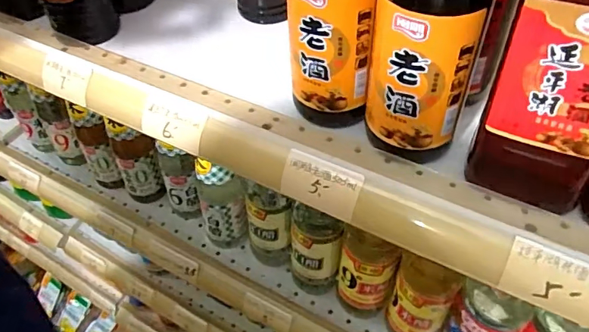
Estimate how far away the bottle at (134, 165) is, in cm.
66.6
